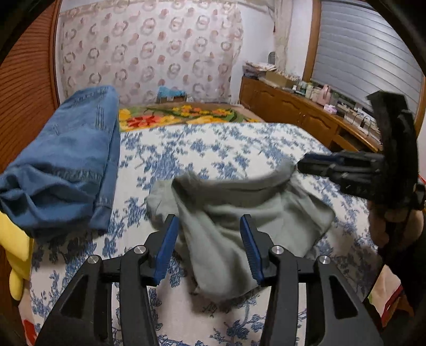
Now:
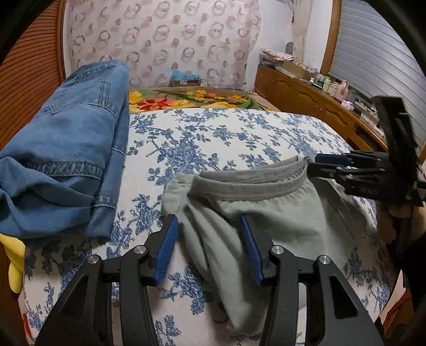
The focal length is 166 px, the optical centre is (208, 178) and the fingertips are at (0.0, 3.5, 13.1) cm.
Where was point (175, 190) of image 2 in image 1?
[156, 193]
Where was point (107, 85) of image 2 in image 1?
[101, 110]
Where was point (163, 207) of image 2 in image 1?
[148, 205]
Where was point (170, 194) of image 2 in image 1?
[152, 195]
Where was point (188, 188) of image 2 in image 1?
[166, 189]
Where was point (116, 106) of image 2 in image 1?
[109, 128]
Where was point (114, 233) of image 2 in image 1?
[111, 226]
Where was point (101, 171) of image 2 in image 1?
[100, 178]
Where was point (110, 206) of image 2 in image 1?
[107, 206]
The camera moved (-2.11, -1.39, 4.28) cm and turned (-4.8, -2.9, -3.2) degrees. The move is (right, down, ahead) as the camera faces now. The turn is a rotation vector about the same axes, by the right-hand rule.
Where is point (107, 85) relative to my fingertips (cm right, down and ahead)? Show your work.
In image 1: (101, 110)
Lens distortion: too large to triangulate
Estimated depth ~ 14.1 cm
Right of the camera ~ -11.7 cm
Down from the camera ~ -10.8 cm
From the fingertips = (right, down, depth) - fingertips = (-11.7, -10.8, 14.1) - (0.0, 3.5, 13.1) = (-11.7, -14.3, 1.0) cm
Would the fingertips close on that exact spot? no
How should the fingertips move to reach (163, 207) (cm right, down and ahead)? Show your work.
In image 1: (148, 205)
Lens distortion: small
With the camera's turn undone = (148, 205) rotated by (4.8, 2.9, 3.2) degrees = (157, 187)
Parallax in y = 187 - 207 = -20 px
Pixels from centre = 187 - 178 = 9 px
Depth = (focal length * move down - pixels from centre * move ahead) / parallax = (166 * (-1.39) - 9 * 4.28) / (-20) = (-230.74 - 38.52) / (-20) = -269.26 / (-20) = 13.5 cm
Right of the camera = (x - centre x) * depth / focal length = (163 - 208) * 13.5 / 166 = -3.7 cm
Down from the camera = (y - centre y) * depth / focal length = (207 - 178) * 13.5 / 166 = 2.4 cm
From the fingertips = (right, down, depth) - fingertips = (-3.7, 2.4, 13.5) - (0.0, 3.5, 13.1) = (-3.7, -1.1, 0.4) cm
Would the fingertips close on that exact spot? maybe
